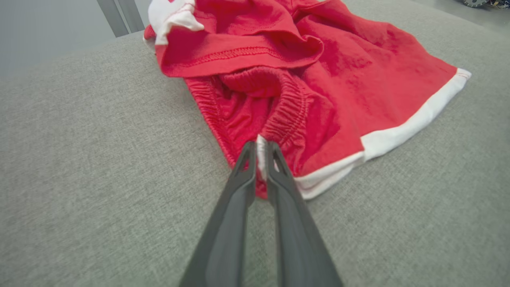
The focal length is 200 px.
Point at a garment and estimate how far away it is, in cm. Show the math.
Pixel: (310, 79)
Edge pixels: (149, 20), (407, 139)
Apparent size = √((407 − 149)² + (139 − 20)²) = 284 px
Real size ≈ 20.1 cm
Distance from the camera = focal length × real size ÷ apparent size = 200 × 20.1 ÷ 284 = 14.2 cm
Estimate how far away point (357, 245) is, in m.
0.099
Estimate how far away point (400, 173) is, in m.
0.124
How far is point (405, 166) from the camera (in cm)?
12.8
